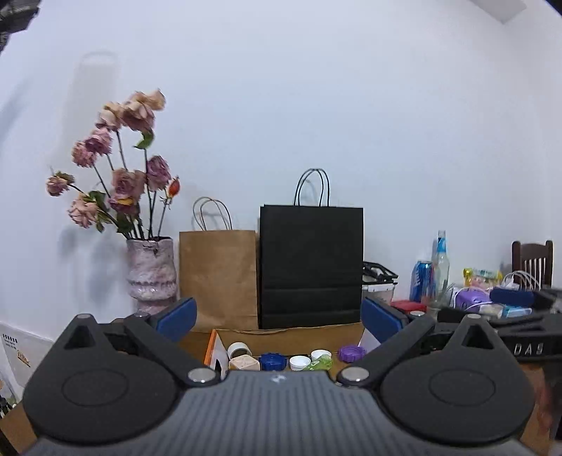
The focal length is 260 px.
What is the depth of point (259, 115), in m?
0.706
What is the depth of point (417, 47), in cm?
76.3
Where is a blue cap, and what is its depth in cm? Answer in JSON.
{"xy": [273, 361], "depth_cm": 45.5}
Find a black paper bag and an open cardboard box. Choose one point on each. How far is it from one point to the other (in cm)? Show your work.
Black paper bag: at (311, 267), depth ≈ 62.8 cm
Open cardboard box: at (211, 346), depth ≈ 41.2 cm
Gap in the image plane ≈ 22.5 cm
Depth gap = 62.8 - 41.2 = 21.6 cm
Straight-line distance = √(gap in the image plane² + depth gap²) = √(22.5² + 21.6²) = 31.2 cm
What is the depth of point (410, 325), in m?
0.085
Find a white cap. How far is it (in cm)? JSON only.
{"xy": [299, 363], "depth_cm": 46.0}
